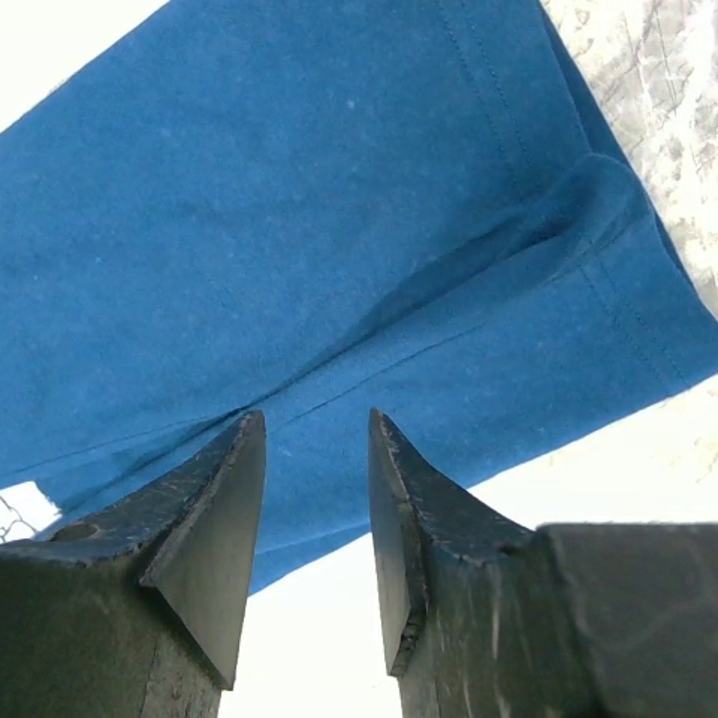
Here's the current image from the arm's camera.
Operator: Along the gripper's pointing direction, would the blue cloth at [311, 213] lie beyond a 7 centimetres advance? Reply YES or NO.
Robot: YES.
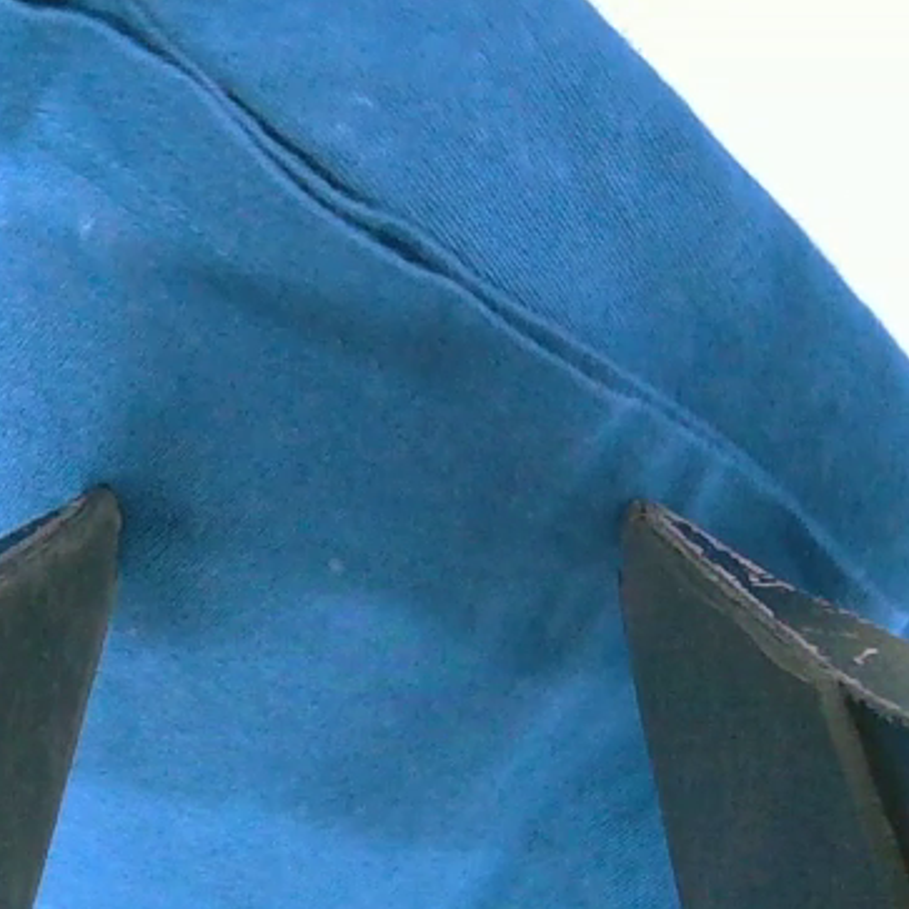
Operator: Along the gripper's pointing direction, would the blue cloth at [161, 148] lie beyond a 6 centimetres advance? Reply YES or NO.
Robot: NO.
